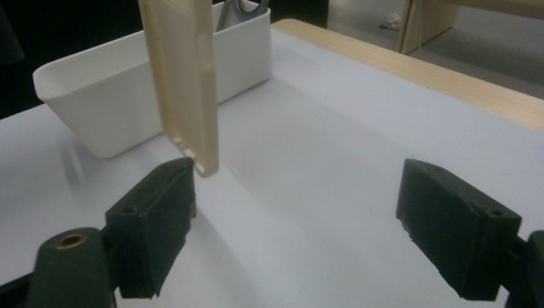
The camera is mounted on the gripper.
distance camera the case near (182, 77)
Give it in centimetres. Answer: 19.0 centimetres
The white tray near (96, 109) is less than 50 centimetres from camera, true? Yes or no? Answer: yes
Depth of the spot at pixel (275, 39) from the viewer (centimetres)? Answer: 50.9 centimetres
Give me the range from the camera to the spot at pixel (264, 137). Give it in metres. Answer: 0.326 metres
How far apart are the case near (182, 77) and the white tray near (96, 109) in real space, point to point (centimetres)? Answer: 15.5 centimetres
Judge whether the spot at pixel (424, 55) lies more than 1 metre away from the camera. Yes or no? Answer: yes
